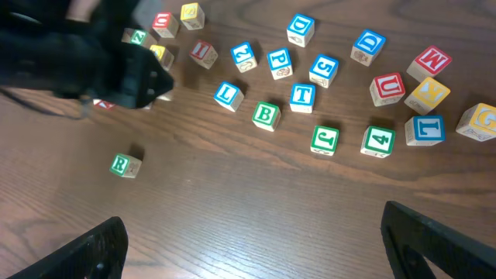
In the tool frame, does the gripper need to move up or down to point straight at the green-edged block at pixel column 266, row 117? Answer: down
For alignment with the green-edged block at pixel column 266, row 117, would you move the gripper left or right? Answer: right
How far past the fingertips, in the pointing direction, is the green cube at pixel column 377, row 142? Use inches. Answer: 7.9
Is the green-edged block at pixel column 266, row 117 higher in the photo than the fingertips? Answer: yes
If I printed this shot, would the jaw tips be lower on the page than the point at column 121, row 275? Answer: no
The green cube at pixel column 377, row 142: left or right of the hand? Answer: right
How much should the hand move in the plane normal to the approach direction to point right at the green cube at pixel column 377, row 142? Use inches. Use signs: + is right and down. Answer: [6.2, 2.3]
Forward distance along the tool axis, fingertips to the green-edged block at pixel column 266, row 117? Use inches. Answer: 10.0
